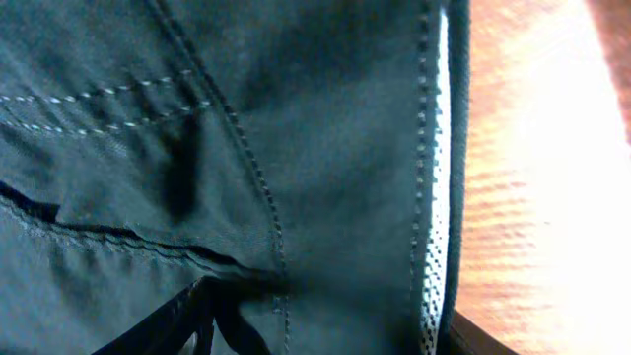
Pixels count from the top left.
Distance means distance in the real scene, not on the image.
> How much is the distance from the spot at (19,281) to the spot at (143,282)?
About 81 mm.
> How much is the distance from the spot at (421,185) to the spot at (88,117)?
About 119 mm.
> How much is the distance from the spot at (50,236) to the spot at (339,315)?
About 134 mm.
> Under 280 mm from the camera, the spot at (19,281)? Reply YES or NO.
YES.
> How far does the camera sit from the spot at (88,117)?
About 118 mm.
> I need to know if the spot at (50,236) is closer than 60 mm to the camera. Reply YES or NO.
NO.
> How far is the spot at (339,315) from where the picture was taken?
About 98 mm.
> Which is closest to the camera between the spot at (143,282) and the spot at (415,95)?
The spot at (415,95).
